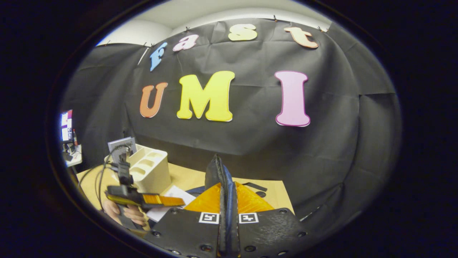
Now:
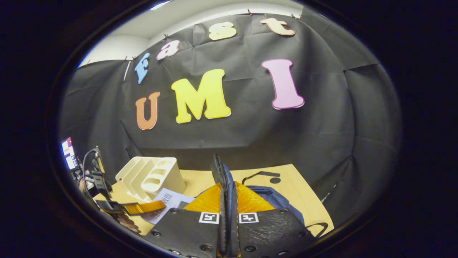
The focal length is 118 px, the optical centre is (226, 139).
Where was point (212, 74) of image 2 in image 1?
[221, 75]
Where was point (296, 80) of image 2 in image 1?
[307, 97]
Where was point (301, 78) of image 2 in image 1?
[313, 96]
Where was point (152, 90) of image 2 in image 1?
[161, 80]
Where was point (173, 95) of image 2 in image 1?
[179, 89]
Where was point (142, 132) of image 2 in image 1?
[143, 119]
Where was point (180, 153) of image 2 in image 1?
[174, 148]
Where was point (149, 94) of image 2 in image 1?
[158, 83]
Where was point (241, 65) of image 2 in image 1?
[254, 70]
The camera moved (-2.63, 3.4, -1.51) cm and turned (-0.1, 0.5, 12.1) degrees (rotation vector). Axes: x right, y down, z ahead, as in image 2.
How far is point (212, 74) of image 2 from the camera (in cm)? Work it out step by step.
Match in image 1: (221, 75)
Lens distortion: too large to triangulate
Depth ≈ 56.3 cm
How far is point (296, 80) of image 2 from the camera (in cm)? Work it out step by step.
Match in image 1: (307, 97)
Lens distortion: too large to triangulate
Depth ≈ 42.9 cm
